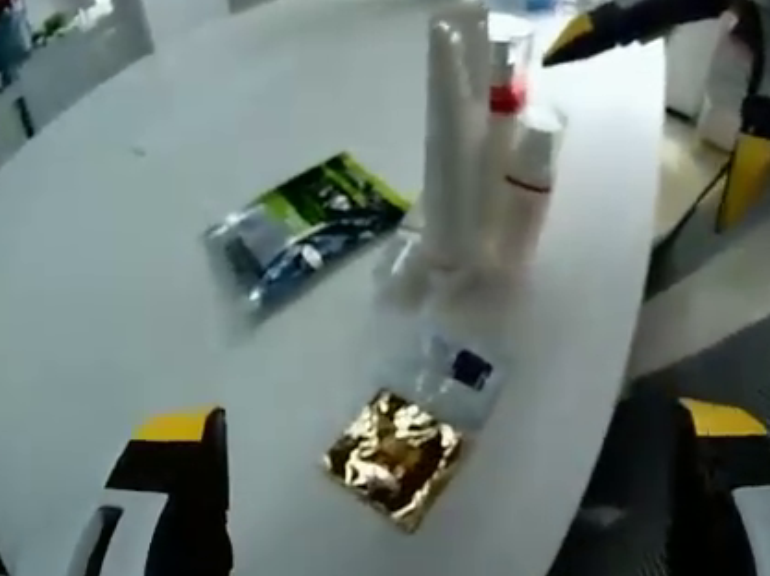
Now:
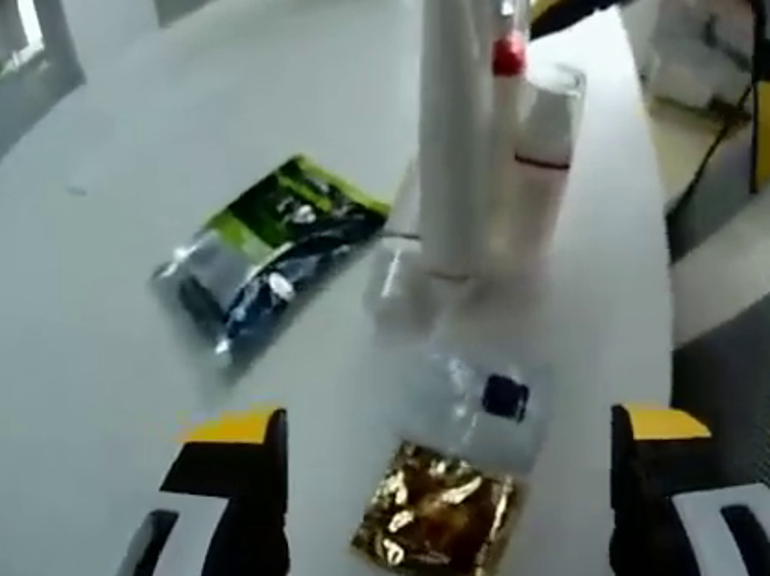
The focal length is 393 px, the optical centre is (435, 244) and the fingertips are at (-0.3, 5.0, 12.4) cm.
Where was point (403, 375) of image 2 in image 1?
[396, 340]
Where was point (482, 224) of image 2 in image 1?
[469, 230]
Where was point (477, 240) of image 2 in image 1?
[464, 242]
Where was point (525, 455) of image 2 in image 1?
[477, 417]
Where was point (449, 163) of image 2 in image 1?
[442, 178]
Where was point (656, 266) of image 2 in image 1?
[632, 287]
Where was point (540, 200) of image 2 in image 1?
[524, 216]
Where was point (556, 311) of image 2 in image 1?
[531, 309]
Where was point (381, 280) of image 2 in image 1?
[391, 262]
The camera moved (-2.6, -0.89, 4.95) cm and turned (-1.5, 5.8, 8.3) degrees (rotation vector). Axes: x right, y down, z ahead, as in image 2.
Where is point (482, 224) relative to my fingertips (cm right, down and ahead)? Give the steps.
Match in image 1: (469, 230)
Lens distortion: small
Corrected for the turn = (469, 230) rotated by (1.5, -5.8, -8.3) degrees = (426, 218)
Disparity in x = 426 − 482 = -56 px
Pixels from centre = 426 − 435 = -9 px
Depth = (focal length × move right − pixels from centre × move ahead) ÷ disparity = (393 × (-2.6) − (-9) × 4.95) ÷ (-56) = (-1021.8 − (-44.55)) ÷ (-56) = -977.25 ÷ (-56) = 17.5 cm
Right of the camera = (x − centre x) × depth ÷ focal length = (482 − 435) × 17.5 ÷ 393 = 2.1 cm
Down from the camera = (y − centre y) × depth ÷ focal length = (224 − 244) × 17.5 ÷ 393 = -0.9 cm
From the fingertips = (right, down, depth) − fingertips = (2.1, -0.9, 17.5) − (-0.3, 5.0, 12.4) = (2.4, -5.9, 5.1) cm
Between the fingers? no
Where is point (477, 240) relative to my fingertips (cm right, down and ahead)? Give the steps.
Match in image 1: (464, 242)
Lens distortion: small
Corrected for the turn = (464, 242) rotated by (1.5, -5.8, -8.3) degrees = (423, 230)
Disparity in x = 423 − 477 = -54 px
Pixels from centre = 423 − 435 = -12 px
Depth = (focal length × move right − pixels from centre × move ahead) ÷ disparity = (393 × (-2.6) − (-12) × 4.95) ÷ (-54) = (-1021.8 − (-59.4)) ÷ (-54) = -962.4 ÷ (-54) = 17.8 cm
Right of the camera = (x − centre x) × depth ÷ focal length = (477 − 435) × 17.8 ÷ 393 = 1.9 cm
Down from the camera = (y − centre y) × depth ÷ focal length = (240 − 244) × 17.8 ÷ 393 = -0.2 cm
From the fingertips = (right, down, depth) − fingertips = (1.9, -0.2, 17.8) − (-0.3, 5.0, 12.4) = (2.2, -5.2, 5.4) cm
Between the fingers? no
